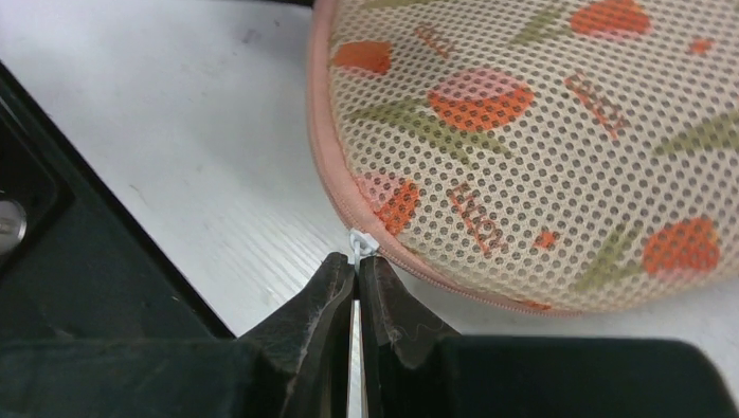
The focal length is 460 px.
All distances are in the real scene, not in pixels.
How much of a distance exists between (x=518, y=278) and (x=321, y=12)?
0.112 m

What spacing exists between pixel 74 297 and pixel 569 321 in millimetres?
232

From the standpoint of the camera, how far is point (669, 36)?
5.44 inches

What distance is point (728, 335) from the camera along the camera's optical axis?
16.2cm

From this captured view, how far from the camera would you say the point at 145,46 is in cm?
25.1

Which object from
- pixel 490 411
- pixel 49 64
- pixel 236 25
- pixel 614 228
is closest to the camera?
pixel 490 411

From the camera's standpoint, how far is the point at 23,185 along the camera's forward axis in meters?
0.243

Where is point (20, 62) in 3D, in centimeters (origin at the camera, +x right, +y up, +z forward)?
(-21.0, 8.8, 27.1)

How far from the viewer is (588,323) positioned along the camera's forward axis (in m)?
0.174

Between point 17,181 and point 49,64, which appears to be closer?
point 17,181

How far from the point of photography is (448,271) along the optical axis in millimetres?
132

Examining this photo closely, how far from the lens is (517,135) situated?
0.135 metres

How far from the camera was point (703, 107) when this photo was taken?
12.9cm

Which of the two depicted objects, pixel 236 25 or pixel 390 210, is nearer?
pixel 390 210

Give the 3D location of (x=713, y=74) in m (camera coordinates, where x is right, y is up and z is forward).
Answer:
(0.099, 0.039, 0.132)

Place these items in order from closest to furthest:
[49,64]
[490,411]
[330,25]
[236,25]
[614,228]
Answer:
[490,411], [614,228], [330,25], [236,25], [49,64]

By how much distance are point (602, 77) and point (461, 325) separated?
0.341ft

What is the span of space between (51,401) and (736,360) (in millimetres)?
202

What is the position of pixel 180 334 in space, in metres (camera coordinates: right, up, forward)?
(-0.088, -0.059, 0.212)

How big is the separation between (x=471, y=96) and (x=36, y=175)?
9.23 inches

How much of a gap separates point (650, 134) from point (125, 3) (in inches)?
10.77

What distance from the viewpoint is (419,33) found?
0.155 metres

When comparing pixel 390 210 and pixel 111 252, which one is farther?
pixel 111 252
